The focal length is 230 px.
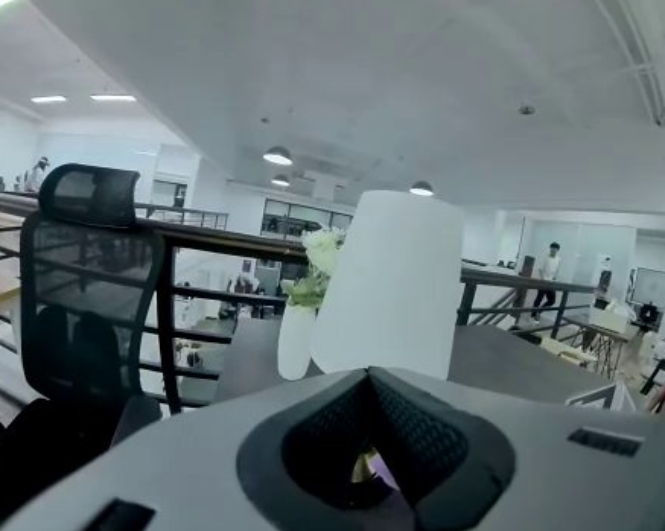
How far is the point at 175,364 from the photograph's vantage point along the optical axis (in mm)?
851

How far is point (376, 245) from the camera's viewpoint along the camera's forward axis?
195 millimetres

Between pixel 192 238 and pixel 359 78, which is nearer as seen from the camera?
pixel 192 238

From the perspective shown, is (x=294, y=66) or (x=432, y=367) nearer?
(x=432, y=367)

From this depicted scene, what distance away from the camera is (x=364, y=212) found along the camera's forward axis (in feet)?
0.687

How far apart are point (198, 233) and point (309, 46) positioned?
3.182 metres

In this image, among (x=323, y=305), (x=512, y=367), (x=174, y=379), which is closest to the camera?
(x=323, y=305)

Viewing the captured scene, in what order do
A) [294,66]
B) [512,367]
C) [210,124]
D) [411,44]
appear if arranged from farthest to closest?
[210,124]
[294,66]
[411,44]
[512,367]

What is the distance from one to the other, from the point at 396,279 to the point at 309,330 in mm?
339

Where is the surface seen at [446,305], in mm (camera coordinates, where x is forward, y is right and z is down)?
(193, 104, 38)

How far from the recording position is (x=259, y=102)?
3.693 metres

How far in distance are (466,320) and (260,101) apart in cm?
466.2

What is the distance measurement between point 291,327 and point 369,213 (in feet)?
1.121

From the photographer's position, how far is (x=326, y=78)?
2.894m

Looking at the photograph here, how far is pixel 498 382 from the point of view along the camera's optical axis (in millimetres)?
527

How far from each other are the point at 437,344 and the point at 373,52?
3.504m

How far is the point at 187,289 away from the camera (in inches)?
31.72

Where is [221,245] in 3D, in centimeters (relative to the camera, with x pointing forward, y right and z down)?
(77.3, -38.5, -6.5)

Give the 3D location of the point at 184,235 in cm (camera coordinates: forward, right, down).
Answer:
(73.1, -50.4, -9.8)

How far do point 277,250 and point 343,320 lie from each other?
26.44 inches

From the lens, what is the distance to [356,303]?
0.646 feet

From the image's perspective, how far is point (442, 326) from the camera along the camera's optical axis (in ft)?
0.628

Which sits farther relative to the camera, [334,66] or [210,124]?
[210,124]
